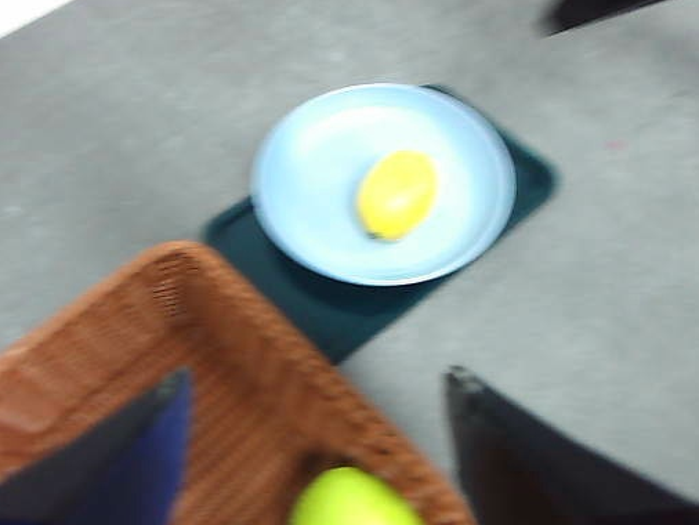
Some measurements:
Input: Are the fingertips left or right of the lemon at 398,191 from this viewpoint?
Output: Left
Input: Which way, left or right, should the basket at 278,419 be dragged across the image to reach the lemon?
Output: Right
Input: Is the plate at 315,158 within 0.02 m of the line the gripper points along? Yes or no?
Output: No
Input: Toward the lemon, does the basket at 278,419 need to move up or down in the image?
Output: Up
